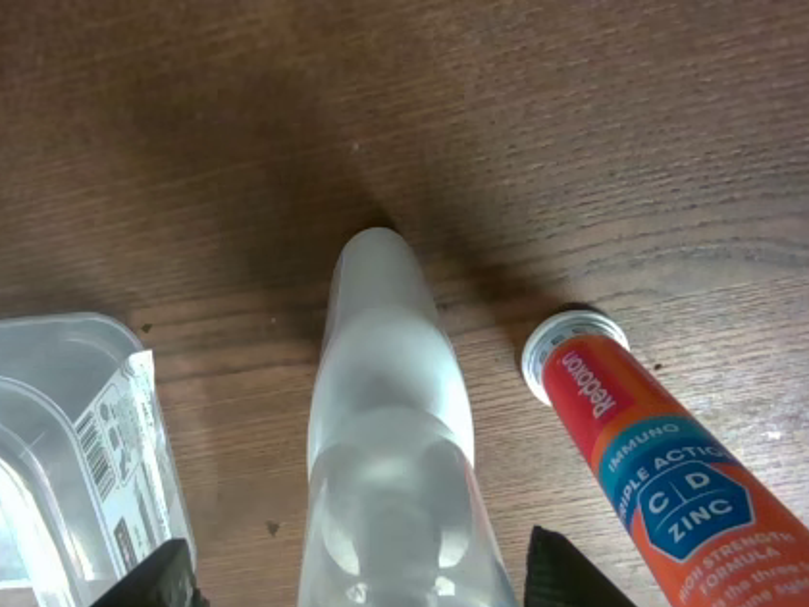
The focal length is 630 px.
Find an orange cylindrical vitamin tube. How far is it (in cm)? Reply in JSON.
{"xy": [671, 503], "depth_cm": 12.3}
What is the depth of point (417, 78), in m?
0.18
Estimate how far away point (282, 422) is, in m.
0.22
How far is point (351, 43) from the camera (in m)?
0.18
